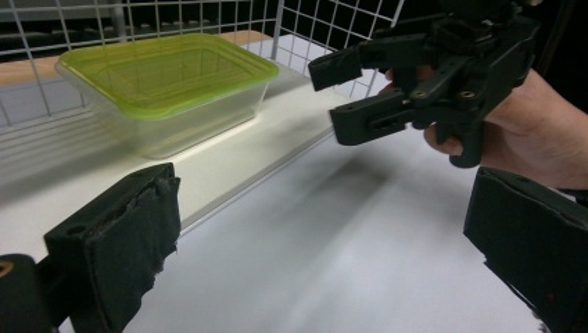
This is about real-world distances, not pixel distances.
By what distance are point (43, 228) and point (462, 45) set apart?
0.26 metres

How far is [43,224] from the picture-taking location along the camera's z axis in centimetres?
17.0

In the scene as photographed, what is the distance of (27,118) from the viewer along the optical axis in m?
0.23

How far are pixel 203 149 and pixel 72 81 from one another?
0.10 m

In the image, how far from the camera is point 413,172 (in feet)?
1.02

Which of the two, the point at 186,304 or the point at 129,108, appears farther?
the point at 129,108

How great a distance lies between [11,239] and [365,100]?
0.20 metres

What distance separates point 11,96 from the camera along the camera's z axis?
0.25 meters

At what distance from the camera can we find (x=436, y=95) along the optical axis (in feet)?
0.51

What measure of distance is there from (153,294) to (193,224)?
50mm

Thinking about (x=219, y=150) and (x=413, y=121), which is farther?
(x=219, y=150)

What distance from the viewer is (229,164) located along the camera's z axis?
0.24 metres

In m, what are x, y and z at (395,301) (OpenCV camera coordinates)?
(0.066, 0.088, 0.195)

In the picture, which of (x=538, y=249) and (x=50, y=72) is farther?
(x=50, y=72)

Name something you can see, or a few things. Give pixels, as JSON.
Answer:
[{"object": "green lid", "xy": [167, 83]}]

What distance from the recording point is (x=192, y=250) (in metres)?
0.19

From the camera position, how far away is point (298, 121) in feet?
1.03

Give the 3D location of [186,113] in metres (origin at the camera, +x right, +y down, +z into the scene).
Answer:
(-0.077, -0.038, 0.214)
